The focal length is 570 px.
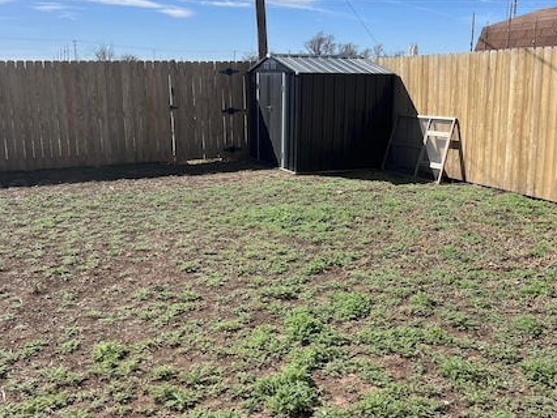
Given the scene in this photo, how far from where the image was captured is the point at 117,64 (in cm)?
996

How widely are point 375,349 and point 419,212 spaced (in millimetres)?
3242

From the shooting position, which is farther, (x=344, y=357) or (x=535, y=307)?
(x=535, y=307)

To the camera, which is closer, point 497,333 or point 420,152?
point 497,333

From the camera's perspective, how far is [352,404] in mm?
2825

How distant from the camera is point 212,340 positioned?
3503 mm

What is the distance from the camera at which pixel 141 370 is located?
125 inches

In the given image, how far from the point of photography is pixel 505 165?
7.16 m

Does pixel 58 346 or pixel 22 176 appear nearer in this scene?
pixel 58 346

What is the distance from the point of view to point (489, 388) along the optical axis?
294cm

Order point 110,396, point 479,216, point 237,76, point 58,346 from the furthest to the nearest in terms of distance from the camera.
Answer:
point 237,76 → point 479,216 → point 58,346 → point 110,396

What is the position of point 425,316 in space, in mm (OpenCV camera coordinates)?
(979, 716, 3783)

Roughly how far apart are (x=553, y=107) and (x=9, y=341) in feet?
19.2

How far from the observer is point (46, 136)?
968cm

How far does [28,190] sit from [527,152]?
6.55 m

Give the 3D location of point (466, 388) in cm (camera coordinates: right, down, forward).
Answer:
(97, 93, 293)

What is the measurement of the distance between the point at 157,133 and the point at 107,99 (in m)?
1.02

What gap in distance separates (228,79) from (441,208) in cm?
568

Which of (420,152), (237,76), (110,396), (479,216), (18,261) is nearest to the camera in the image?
(110,396)

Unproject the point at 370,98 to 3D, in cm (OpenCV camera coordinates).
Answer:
(149, -179, 920)

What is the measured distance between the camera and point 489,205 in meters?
6.47

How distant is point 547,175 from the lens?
257 inches

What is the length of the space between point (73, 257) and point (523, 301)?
11.9 ft
